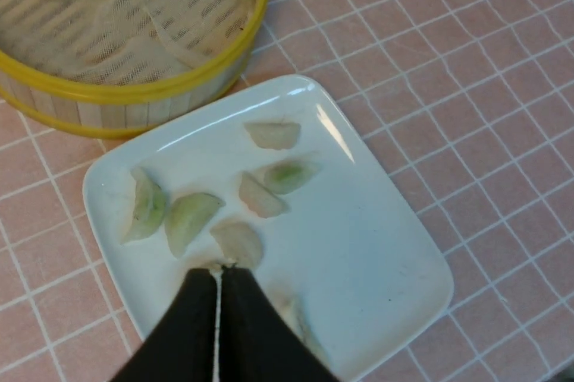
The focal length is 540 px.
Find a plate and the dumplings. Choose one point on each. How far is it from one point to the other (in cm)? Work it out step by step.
Plate: at (361, 240), depth ≈ 43.9 cm
Dumplings: at (188, 218), depth ≈ 40.9 cm
Offset in the image plane ≈ 14.1 cm
Depth offset = 43.9 − 40.9 = 3.0 cm
Straight-line distance = √(offset in the image plane² + depth offset²) = √(14.1² + 3.0²) = 14.4 cm
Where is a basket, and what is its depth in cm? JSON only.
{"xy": [93, 94], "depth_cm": 38.3}
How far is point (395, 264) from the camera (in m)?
0.43
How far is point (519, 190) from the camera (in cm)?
49.4
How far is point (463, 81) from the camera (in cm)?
53.9
